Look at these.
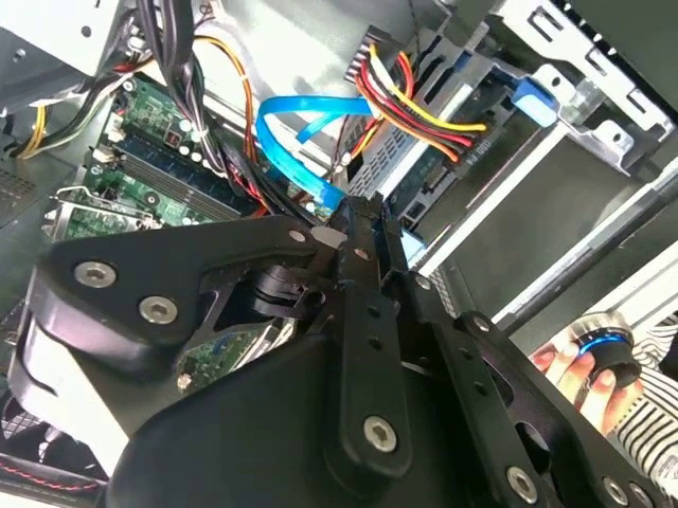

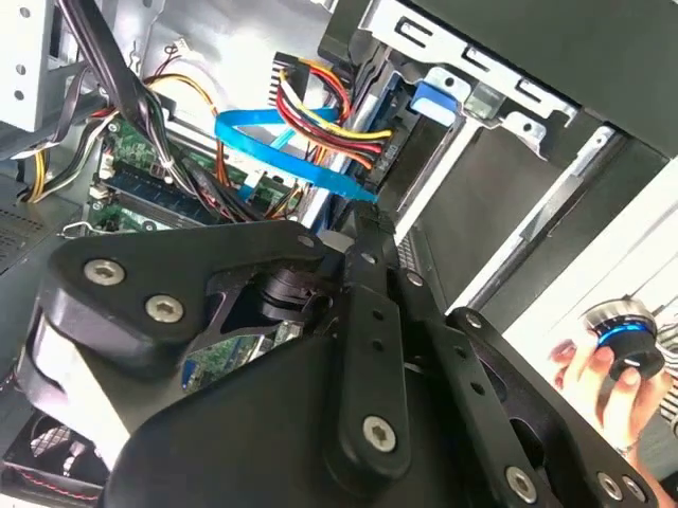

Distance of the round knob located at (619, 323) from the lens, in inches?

Approximately 15.3 inches.

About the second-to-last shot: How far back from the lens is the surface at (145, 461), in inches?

Approximately 2.0 inches.

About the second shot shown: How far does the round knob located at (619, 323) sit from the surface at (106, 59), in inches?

Approximately 17.6 inches.

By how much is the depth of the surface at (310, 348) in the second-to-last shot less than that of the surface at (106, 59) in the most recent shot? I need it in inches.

3.9 inches.

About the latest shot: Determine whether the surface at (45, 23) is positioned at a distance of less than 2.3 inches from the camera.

No.

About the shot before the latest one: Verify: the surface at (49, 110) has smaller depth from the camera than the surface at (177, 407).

No.

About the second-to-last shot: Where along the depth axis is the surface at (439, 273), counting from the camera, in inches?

Approximately 11.0 inches.

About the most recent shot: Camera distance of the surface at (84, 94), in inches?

Approximately 10.1 inches.

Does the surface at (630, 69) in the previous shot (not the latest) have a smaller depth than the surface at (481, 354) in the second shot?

No.

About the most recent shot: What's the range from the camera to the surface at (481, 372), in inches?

Approximately 3.5 inches.

